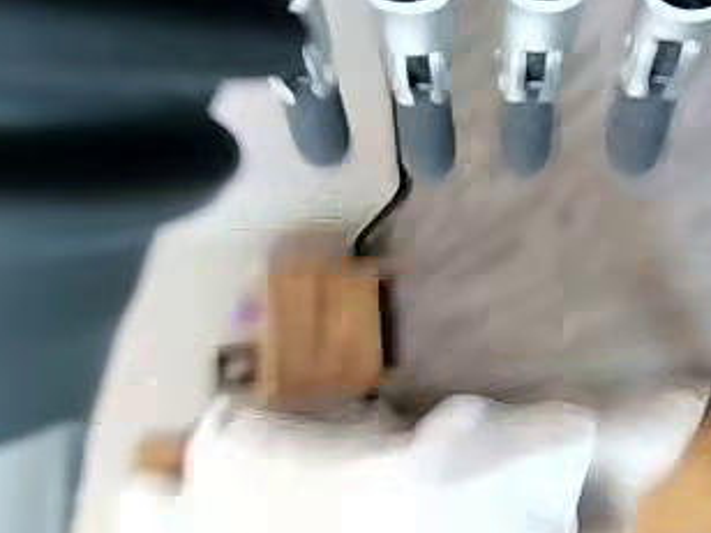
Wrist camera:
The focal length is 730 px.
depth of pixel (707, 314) Around 32.0 inches.
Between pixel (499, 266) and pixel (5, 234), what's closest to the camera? Pixel (5, 234).
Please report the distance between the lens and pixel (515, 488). 25.2 inches.
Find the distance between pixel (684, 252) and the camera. I'd say 32.9 inches.
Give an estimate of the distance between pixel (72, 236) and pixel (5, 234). Just about 0.3 inches.
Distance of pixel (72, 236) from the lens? It's roughly 3.3 inches from the lens.
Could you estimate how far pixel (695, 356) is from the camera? 32.9 inches or so.
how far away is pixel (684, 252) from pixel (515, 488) I'd say 15.2 inches.
